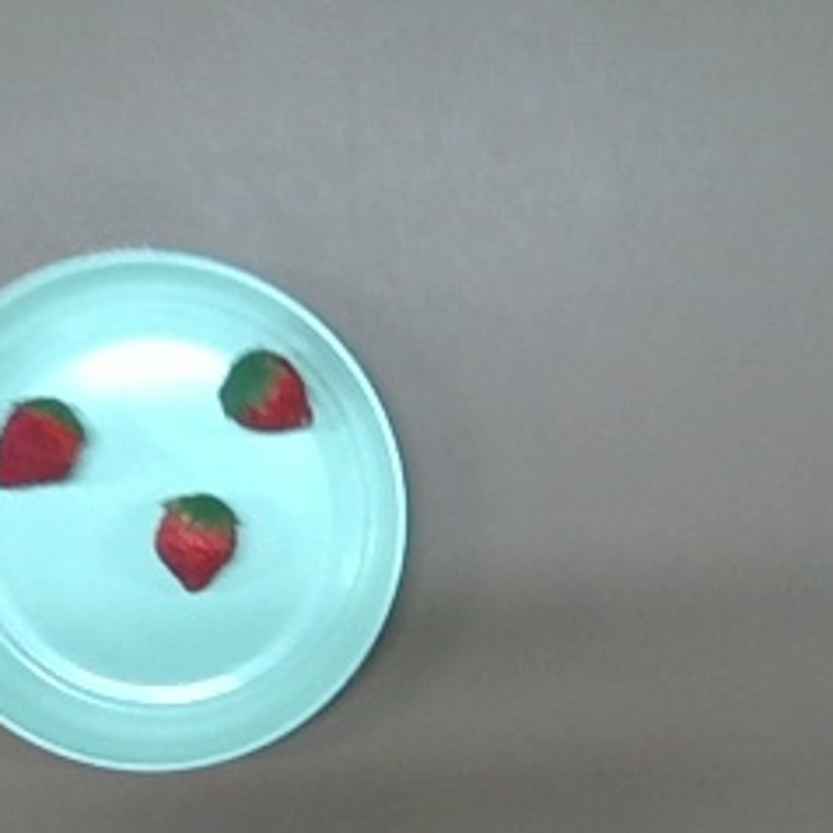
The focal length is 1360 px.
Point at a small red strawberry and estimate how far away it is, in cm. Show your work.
Pixel: (194, 544)
Edge pixels: (166, 507), (225, 566)
Span in the image = sqrt((225 - 166)**2 + (566 - 507)**2) = 83 px
Real span ~ 3.2 cm
Depth = focal length * real span / span in the image = 1360 * 3.2 / 83 = 52.4 cm
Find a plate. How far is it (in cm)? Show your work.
Pixel: (36, 589)
Edge pixels: (145, 253), (145, 768)
Span in the image = 768 - 253 = 515 px
Real span ~ 19.8 cm
Depth = focal length * real span / span in the image = 1360 * 19.8 / 515 = 52.3 cm
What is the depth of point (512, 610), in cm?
53.4
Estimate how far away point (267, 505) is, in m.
0.527
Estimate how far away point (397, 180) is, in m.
0.512
